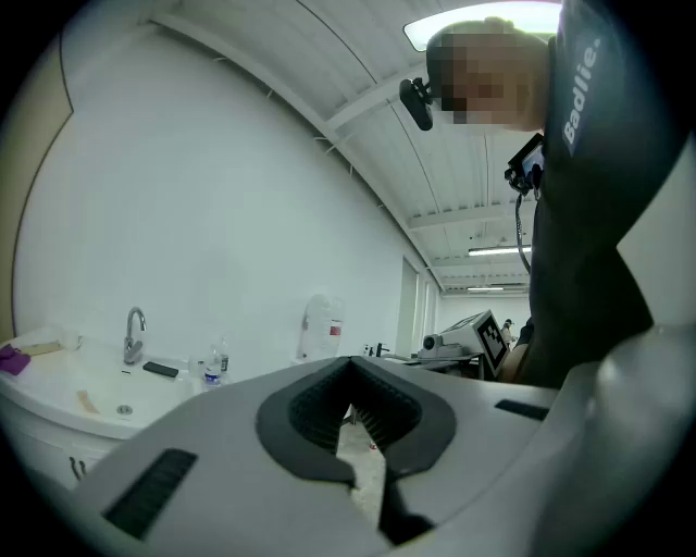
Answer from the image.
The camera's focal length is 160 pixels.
* **camera depth of the spot at column 484, row 233 (feet):** 8.1
* **camera depth of the spot at column 372, row 287 (feet):** 6.3
* **camera depth of the spot at column 294, row 176 (feet):** 3.6
* **camera depth of the spot at column 335, row 158 (feet):** 4.9
* **camera depth of the spot at column 338, row 196 (feet):** 5.0
* **camera depth of the spot at column 208, row 327 (feet):** 2.2
* **depth reading for the spot at column 386, row 214 (feet):** 7.7
